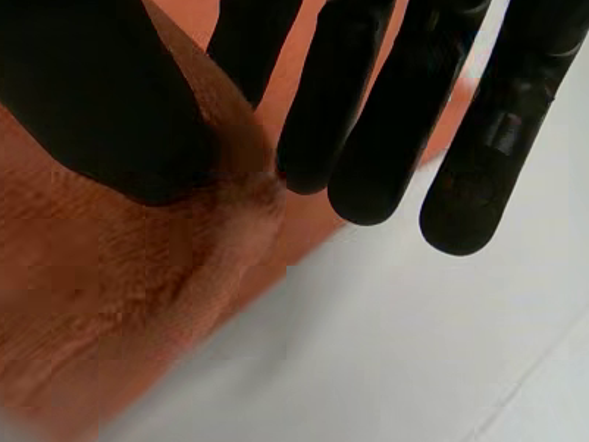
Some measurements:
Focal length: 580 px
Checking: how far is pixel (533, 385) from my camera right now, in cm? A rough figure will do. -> Approximately 30 cm
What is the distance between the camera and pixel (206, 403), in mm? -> Approximately 198 mm
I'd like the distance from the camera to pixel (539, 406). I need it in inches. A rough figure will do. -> Approximately 12 in
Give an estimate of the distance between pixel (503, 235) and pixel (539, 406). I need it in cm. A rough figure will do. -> Approximately 9 cm
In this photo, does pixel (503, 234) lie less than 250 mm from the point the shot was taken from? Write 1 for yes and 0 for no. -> 0
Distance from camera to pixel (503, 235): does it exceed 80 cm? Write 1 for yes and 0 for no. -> 0
